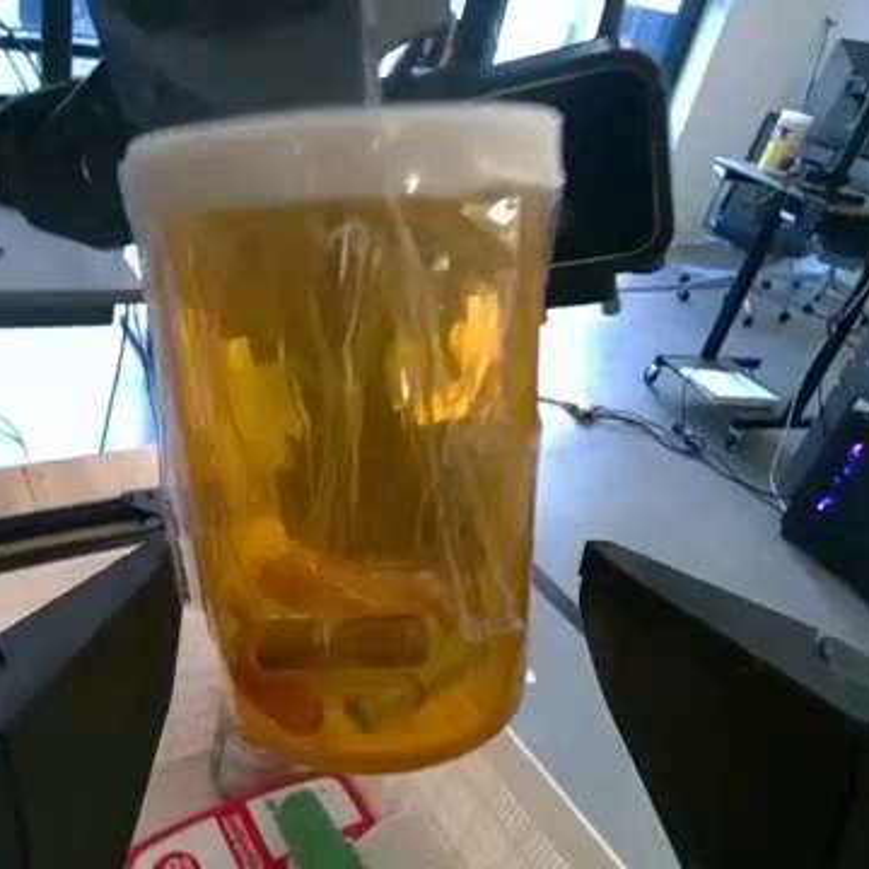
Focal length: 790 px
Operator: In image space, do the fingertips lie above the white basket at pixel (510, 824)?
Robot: Yes.
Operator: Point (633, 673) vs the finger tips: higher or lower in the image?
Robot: Point (633, 673) is lower in the image.
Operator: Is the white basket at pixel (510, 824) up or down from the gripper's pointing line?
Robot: You'd move down.
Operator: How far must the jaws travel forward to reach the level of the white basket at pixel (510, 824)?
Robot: Close to 235 mm.
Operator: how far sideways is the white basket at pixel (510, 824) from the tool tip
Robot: Around 94 mm right.
